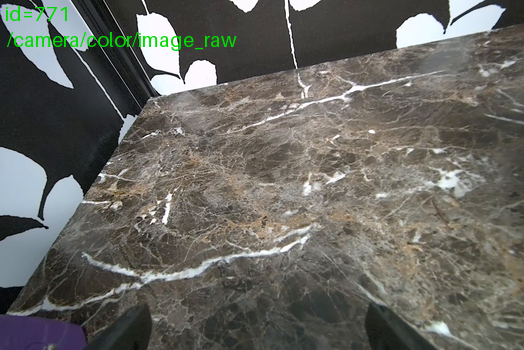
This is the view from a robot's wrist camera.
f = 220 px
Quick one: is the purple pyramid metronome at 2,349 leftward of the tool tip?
Yes.
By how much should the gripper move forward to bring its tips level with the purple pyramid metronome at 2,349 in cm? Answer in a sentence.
To be level with the purple pyramid metronome at 2,349, the gripper must still advance 1.1 cm.
